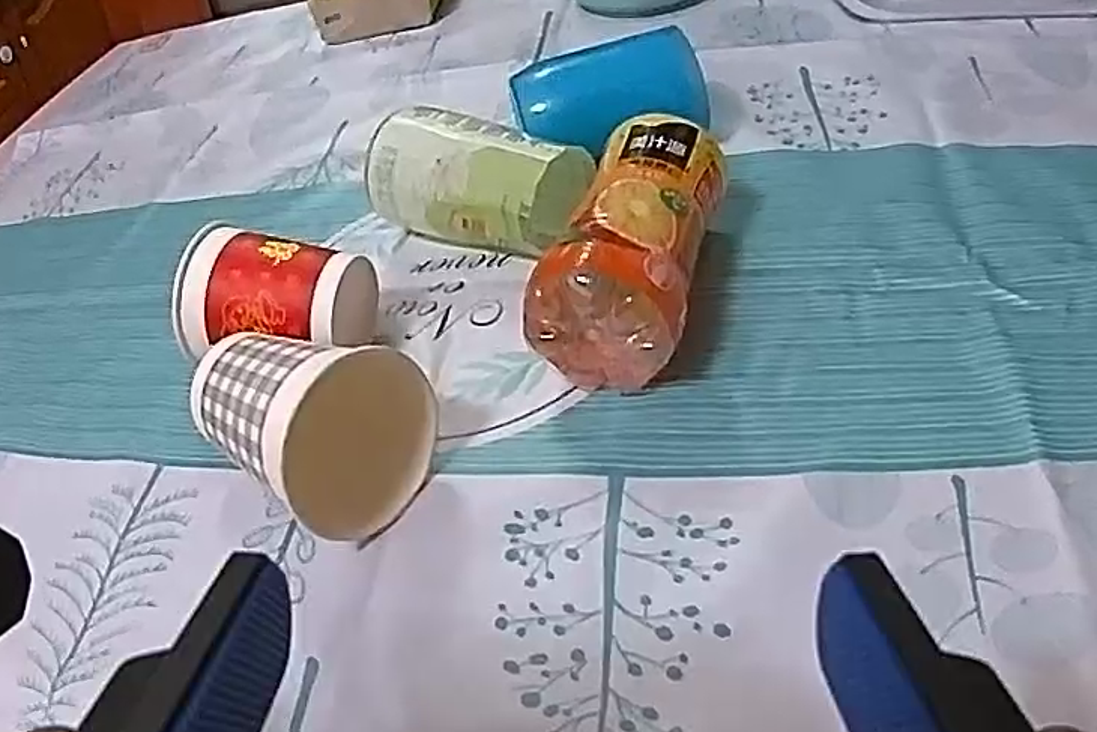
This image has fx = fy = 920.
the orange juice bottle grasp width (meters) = 0.051
